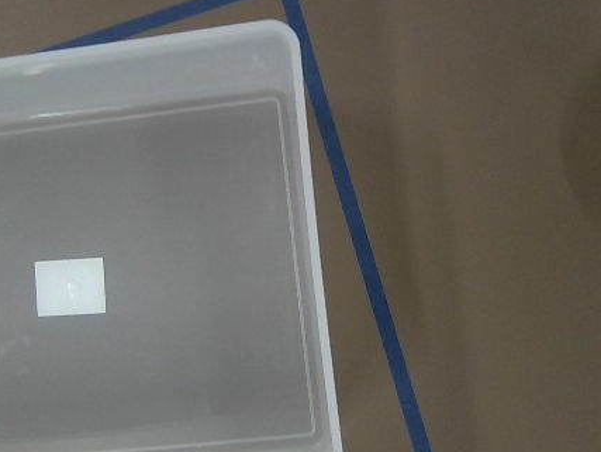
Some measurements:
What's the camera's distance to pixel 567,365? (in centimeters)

40.0 centimeters

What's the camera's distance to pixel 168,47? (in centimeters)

31.0 centimeters

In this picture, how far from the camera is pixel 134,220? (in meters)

0.405 meters

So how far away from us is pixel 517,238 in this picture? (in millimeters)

400 millimeters

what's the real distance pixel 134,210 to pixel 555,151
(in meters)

0.258 meters

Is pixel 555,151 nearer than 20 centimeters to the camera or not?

no

